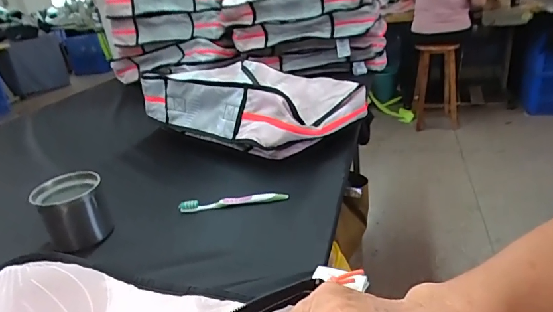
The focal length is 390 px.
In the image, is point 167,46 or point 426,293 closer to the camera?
point 426,293

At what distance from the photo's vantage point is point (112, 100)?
5.047ft

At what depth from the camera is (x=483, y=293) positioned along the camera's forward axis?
247 mm

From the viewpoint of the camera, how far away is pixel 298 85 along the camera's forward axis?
1048 mm

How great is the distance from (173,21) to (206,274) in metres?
1.243

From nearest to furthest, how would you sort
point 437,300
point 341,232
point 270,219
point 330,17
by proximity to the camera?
point 437,300 < point 270,219 < point 341,232 < point 330,17

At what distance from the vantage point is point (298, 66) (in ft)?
4.837

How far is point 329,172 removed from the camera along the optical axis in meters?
0.733

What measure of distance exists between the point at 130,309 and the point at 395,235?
1490 millimetres

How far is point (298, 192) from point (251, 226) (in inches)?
4.08

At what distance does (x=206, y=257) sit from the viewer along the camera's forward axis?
55.8 centimetres

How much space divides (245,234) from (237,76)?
57.4cm

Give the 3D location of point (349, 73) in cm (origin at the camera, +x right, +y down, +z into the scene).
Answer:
(27.9, -31.4, 148.9)

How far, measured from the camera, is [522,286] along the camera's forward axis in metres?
0.259

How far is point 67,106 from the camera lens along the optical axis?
1457mm

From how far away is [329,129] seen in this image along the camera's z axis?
822 millimetres

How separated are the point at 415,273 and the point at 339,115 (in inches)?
39.44

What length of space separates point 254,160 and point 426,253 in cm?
110.4

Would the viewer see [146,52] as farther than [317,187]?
Yes

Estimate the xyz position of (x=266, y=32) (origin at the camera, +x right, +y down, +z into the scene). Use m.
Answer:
(-0.036, -0.435, 1.377)

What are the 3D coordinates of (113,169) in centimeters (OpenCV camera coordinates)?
(-36.7, 3.0, 87.8)

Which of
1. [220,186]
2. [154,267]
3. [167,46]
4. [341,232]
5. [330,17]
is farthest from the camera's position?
[167,46]

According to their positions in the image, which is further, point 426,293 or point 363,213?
point 363,213
